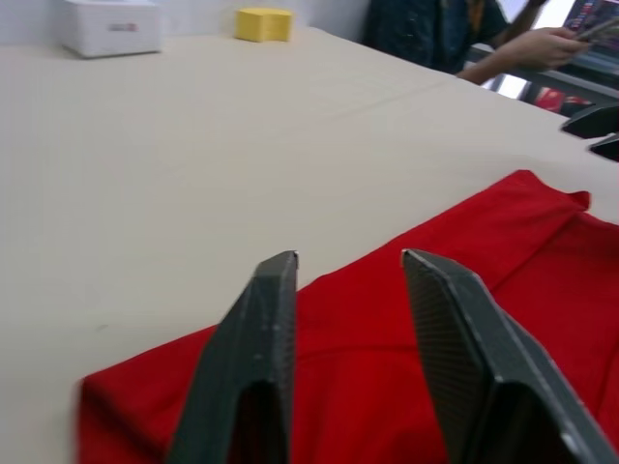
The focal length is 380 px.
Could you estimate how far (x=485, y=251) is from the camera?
0.964ft

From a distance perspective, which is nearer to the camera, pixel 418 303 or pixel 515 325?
pixel 515 325

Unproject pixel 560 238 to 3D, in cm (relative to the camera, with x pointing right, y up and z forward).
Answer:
(21.9, -0.6, 32.8)

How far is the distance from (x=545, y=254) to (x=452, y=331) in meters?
0.290

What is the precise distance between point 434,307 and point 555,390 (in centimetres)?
2.4

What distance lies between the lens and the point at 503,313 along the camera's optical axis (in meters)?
0.066

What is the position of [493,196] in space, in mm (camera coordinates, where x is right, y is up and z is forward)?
(180, 34, 371)

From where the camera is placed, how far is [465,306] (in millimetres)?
67

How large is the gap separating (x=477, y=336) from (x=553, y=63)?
109.1 cm

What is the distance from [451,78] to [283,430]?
3.161 ft

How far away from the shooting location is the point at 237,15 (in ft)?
2.381

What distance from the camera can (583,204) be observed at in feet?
1.254

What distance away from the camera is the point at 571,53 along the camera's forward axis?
87.7 centimetres

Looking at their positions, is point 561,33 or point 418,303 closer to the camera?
point 418,303

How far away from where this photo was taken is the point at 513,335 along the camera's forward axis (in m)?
0.062

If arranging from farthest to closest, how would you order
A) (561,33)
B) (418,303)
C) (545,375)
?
(561,33), (418,303), (545,375)

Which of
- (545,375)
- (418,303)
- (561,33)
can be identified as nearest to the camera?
(545,375)

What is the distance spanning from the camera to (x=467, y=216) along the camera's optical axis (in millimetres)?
334

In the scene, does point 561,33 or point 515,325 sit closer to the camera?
point 515,325

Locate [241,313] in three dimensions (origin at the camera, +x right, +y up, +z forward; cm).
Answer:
(-1.3, -1.5, 7.0)

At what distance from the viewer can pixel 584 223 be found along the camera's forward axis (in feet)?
1.163

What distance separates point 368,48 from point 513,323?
938 millimetres

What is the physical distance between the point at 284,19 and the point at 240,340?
2.799 ft
